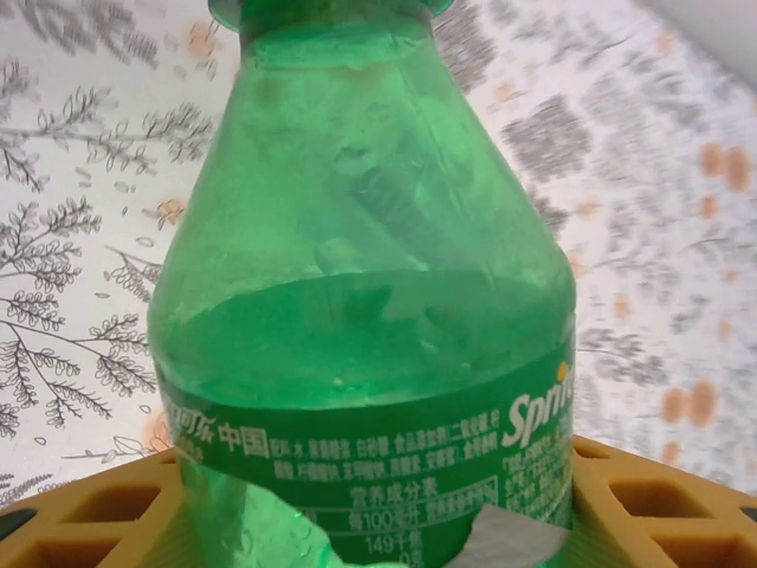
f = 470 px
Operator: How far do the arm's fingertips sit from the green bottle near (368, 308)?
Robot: 5 cm
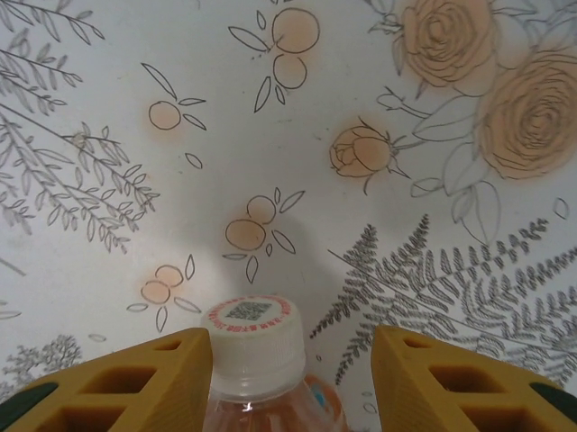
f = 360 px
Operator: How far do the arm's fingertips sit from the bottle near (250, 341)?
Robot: 1 cm
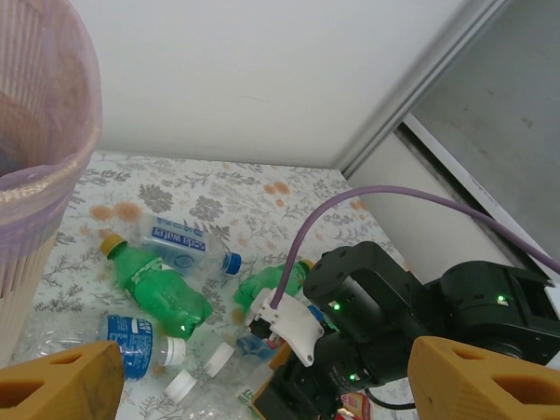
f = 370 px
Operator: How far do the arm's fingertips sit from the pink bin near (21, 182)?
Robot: 12 cm
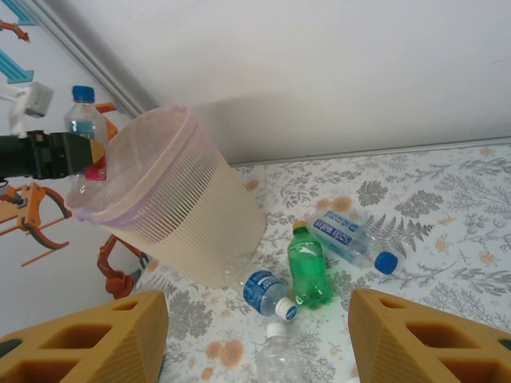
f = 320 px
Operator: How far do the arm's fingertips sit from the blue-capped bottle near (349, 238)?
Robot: 43 cm
